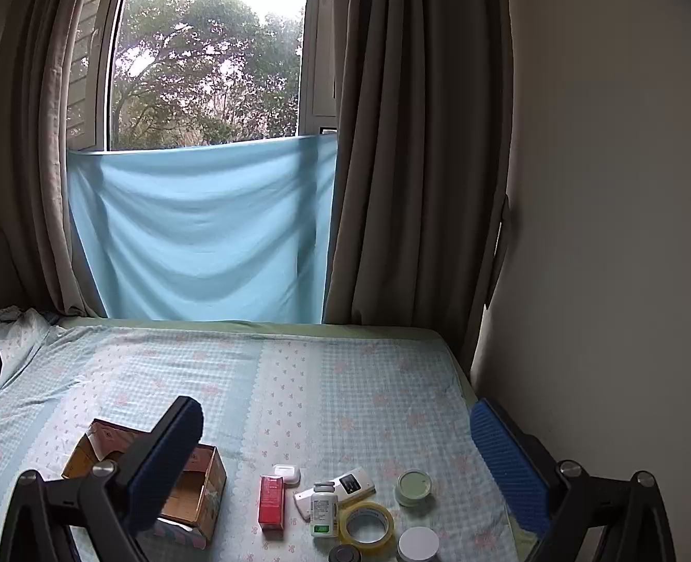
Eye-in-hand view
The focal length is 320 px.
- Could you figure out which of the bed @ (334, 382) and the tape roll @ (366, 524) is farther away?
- The bed.
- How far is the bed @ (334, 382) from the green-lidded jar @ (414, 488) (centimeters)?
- Approximately 38.0 centimeters.
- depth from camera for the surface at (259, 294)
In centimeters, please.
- Approximately 126.4 centimeters.
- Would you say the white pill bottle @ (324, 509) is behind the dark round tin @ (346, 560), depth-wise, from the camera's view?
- Yes.
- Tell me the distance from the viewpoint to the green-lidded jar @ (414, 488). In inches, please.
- Approximately 19.4 inches.
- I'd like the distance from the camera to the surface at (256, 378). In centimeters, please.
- Approximately 80.4 centimeters.
